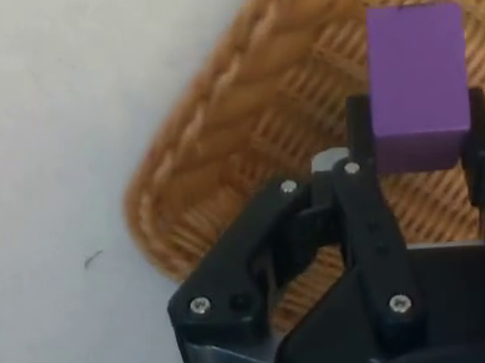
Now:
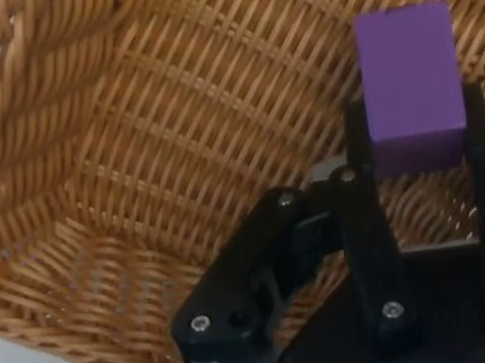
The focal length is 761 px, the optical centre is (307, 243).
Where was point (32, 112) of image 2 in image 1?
[243, 84]
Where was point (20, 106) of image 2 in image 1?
[242, 76]
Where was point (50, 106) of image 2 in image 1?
[255, 82]
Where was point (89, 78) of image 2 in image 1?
[286, 64]
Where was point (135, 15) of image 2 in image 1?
[335, 16]
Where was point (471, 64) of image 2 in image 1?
out of view
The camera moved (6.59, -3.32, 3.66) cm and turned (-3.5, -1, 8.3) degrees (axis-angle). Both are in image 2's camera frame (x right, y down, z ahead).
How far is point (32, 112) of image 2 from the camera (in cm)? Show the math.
Same point in image 1: (243, 84)
Lens distortion: small
Without the rotation = (243, 84) rotated by (3.5, 1, -8.3) degrees = (230, 45)
Shift in x = 230 − 32 = 198 px
Pixels from centre = 230 − 307 = -77 px
Depth = (focal length × move right − pixels from centre × move ahead) ÷ shift = (761 × 6.59 − (-77) × 3.66) ÷ 198 = (5014.99 − (-281.82)) ÷ 198 = 5296.81 ÷ 198 = 26.8 cm
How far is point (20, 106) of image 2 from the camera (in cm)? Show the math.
Same point in image 1: (242, 76)
Lens distortion: small
Without the rotation = (242, 76) rotated by (3.5, 1, -8.3) degrees = (227, 37)
Shift in x = 227 − 20 = 207 px
Pixels from centre = 227 − 307 = -80 px
Depth = (focal length × move right − pixels from centre × move ahead) ÷ shift = (761 × 6.59 − (-80) × 3.66) ÷ 207 = (5014.99 − (-292.8)) ÷ 207 = 5307.79 ÷ 207 = 25.6 cm
